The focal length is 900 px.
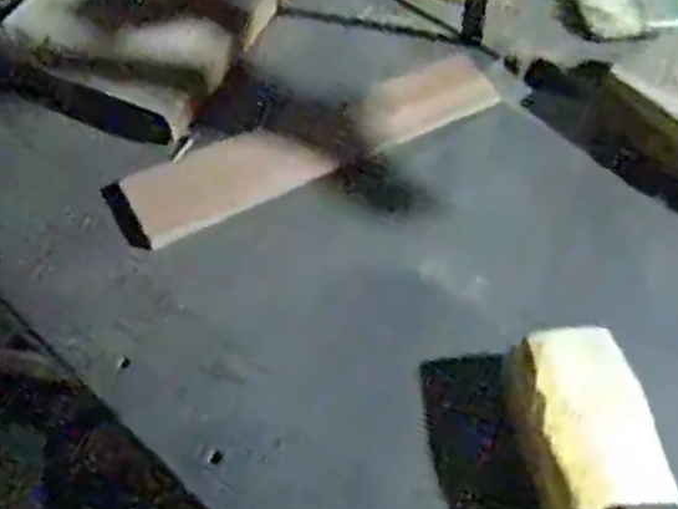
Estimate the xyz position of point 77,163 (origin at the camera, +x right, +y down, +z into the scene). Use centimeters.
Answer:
(-14.3, -5.0, 49.0)

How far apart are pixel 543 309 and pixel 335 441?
0.13 m

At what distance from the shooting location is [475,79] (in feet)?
1.78

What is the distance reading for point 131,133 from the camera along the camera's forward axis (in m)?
0.51

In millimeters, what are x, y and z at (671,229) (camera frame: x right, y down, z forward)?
(178, -13, 488)

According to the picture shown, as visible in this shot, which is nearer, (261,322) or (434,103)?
(261,322)

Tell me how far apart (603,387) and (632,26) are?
0.28 m

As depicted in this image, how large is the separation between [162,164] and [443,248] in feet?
0.54

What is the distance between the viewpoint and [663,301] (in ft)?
1.53

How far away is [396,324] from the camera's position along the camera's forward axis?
463 mm

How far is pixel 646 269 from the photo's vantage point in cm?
47.9

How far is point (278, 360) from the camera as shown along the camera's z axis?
44.9 centimetres

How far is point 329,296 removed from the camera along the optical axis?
1.536 ft

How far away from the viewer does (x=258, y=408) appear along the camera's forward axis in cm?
43.5

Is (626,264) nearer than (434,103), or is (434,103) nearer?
(626,264)

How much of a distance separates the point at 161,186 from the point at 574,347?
24.0 centimetres

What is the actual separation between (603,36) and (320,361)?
0.956ft

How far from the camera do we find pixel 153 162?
51.0 centimetres

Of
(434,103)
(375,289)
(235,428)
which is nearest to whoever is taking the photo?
(235,428)

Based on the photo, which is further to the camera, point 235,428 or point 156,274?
point 156,274

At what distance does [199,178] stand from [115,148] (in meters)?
0.05

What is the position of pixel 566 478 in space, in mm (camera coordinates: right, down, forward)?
(92, 91, 371)

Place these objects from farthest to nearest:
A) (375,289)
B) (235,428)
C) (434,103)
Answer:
(434,103), (375,289), (235,428)
